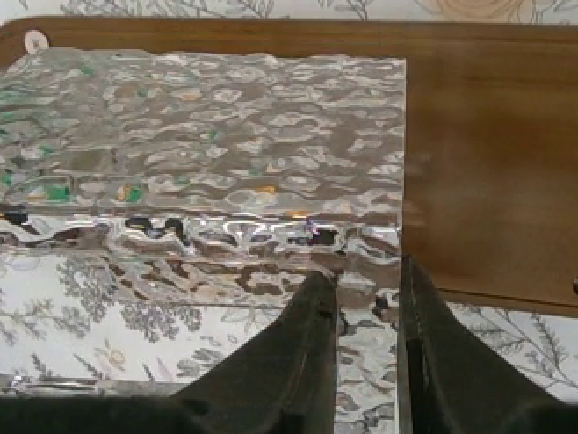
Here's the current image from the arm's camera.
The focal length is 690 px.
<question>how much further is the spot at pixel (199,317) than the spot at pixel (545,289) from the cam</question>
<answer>How much farther the spot at pixel (199,317) is than the spot at pixel (545,289) from the camera: 4.1 inches.</answer>
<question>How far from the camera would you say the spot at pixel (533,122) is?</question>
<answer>Measured from the camera, the spot at pixel (533,122) is 8.5 inches away.</answer>
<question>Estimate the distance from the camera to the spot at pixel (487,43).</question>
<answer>Along the camera's viewing axis, the spot at pixel (487,43) is 8.4 inches out.</answer>
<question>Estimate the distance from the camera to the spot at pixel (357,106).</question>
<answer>In camera coordinates, the spot at pixel (357,106) has a depth of 6.3 inches.</answer>
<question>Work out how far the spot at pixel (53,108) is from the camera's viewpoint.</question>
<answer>By my estimate, the spot at pixel (53,108) is 6.4 inches from the camera.</answer>
